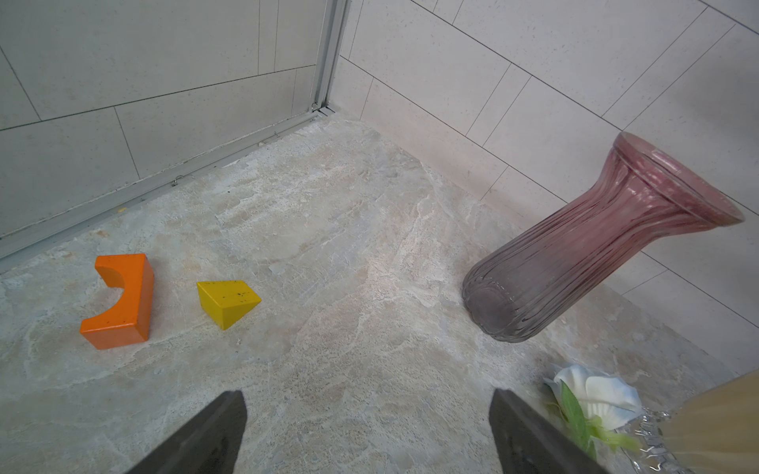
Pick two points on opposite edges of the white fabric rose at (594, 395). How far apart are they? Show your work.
Actual span ≈ 4.4 cm
Edge pixels: (584, 413), (606, 376)
Apparent span = √((606 - 584)² + (413 - 376)²) = 43 px
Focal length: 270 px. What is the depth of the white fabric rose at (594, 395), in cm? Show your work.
Distance from the camera = focal length × actual span / apparent span = 270 × 4.4 / 43 = 27.6 cm
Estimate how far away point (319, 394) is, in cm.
22.3
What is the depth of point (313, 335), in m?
0.25
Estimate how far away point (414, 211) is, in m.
0.42
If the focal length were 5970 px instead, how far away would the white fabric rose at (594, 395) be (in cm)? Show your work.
Distance from the camera = focal length × actual span / apparent span = 5970 × 4.4 / 43 = 610.9 cm
